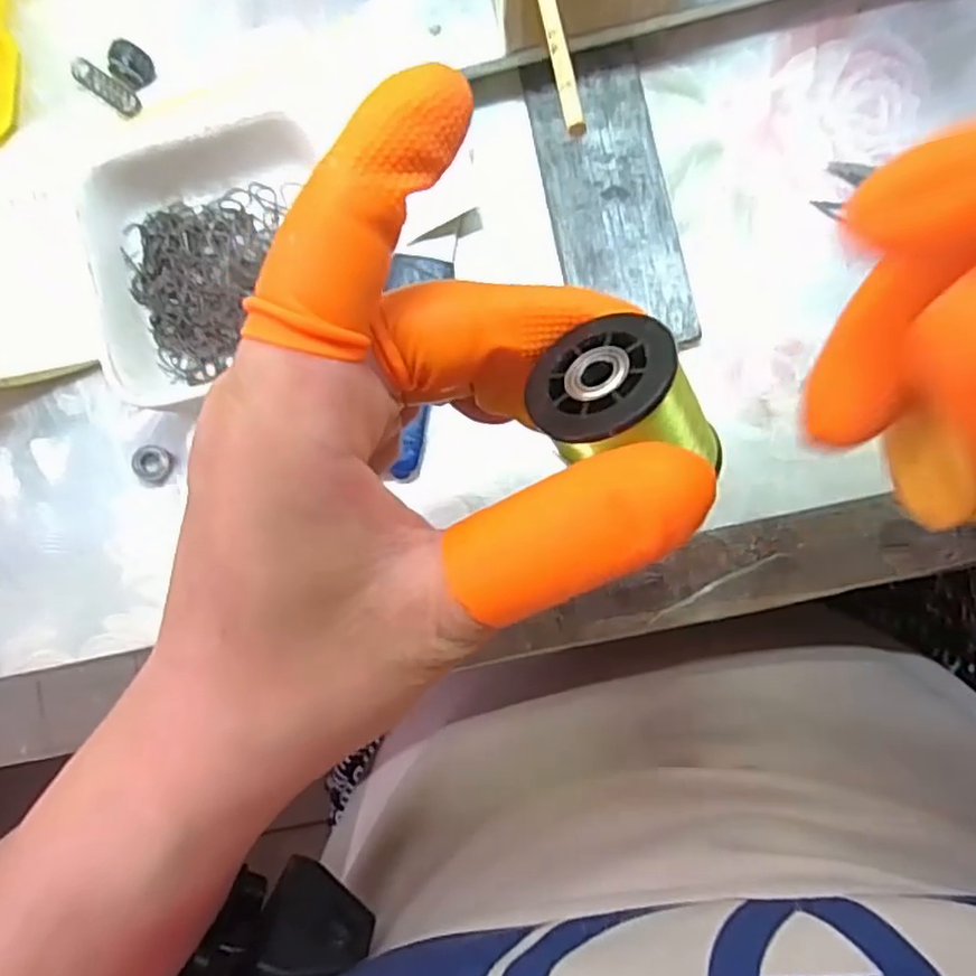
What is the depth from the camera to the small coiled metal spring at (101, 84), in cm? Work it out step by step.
Opposite edges: (72, 62), (140, 112)
Actual size across the line of sight ≈ 2.9 cm
Size in pixels = √((140 - 72)² + (112 - 62)²) = 84 px
Focal length ≈ 730 px
Depth = focal length · actual size / size in pixels = 730 · 2.9 / 84 = 25.2 cm
